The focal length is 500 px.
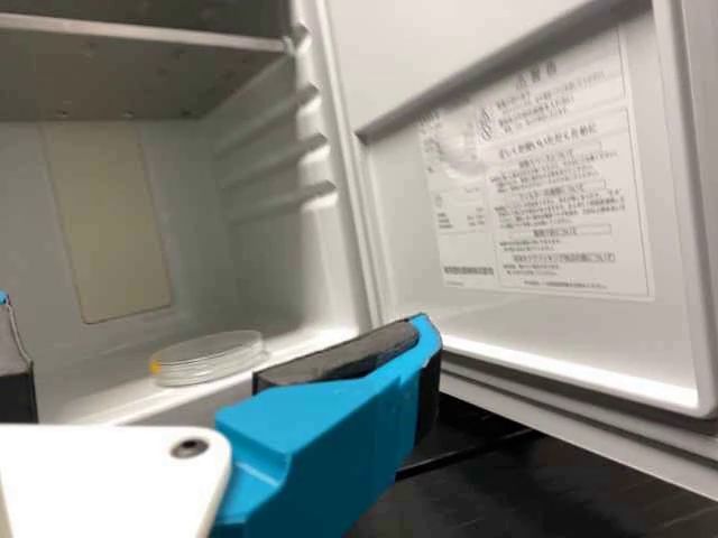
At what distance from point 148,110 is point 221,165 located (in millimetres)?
112

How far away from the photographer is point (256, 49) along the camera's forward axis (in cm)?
49.7

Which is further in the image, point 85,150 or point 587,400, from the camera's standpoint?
point 85,150

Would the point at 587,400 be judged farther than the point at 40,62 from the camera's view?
No

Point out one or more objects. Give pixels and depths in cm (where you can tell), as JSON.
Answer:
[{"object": "dish", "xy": [209, 356]}, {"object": "paper label", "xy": [537, 191], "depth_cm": 28.7}]

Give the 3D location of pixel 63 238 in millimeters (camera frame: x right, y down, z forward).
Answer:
(-349, -33, 607)

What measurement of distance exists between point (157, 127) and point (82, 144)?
96 millimetres

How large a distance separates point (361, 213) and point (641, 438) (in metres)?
0.293

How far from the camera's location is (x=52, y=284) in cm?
60.0

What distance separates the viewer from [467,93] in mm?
325

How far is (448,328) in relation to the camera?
0.398 meters

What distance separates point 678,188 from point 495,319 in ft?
0.500

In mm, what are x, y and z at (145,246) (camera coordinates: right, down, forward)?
(-274, -25, 661)

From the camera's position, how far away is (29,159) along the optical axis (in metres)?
0.597

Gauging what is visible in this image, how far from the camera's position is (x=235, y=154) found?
0.665 m

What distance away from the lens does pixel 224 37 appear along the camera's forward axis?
1.562 feet

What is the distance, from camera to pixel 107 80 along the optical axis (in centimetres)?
51.0

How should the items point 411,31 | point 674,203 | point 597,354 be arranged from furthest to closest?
point 411,31 > point 597,354 > point 674,203
